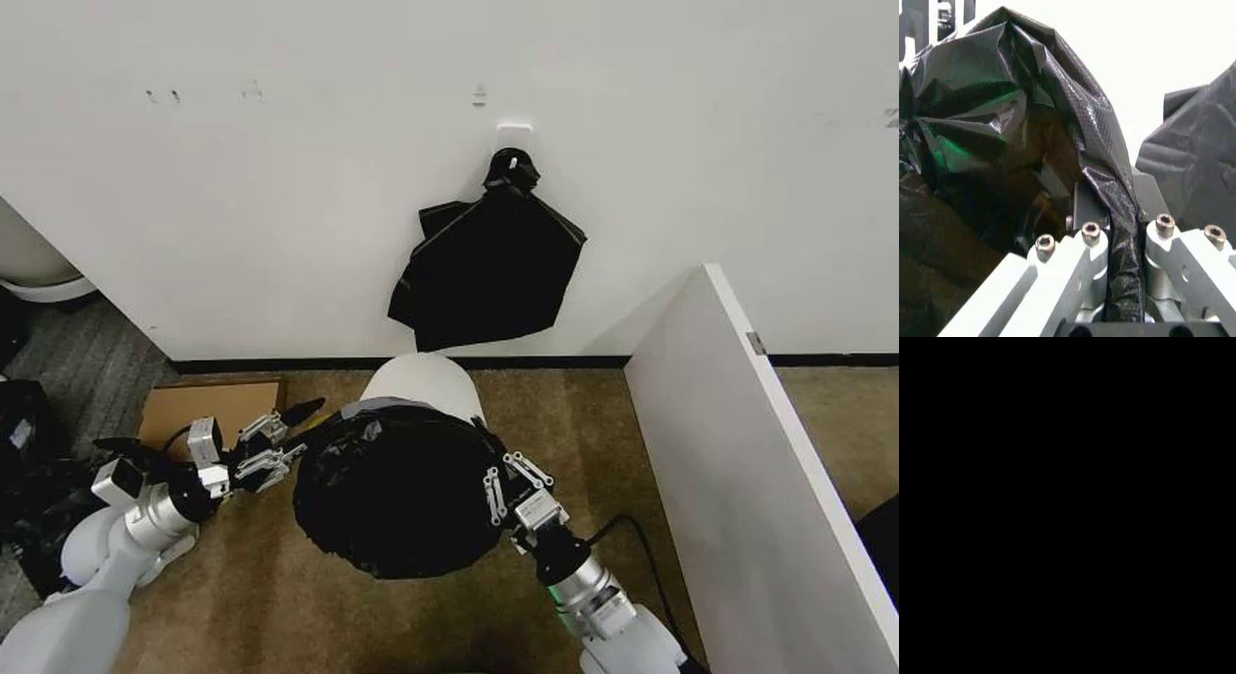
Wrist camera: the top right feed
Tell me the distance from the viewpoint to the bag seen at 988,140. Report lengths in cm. I'd estimate 14 cm.
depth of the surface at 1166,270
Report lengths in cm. I'd estimate 9 cm.
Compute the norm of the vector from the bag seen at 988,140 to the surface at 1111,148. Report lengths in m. Approximately 0.08 m.
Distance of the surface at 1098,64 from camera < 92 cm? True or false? true
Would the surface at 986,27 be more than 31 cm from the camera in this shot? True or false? false
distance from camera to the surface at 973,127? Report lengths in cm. It's roughly 14 cm from the lens.
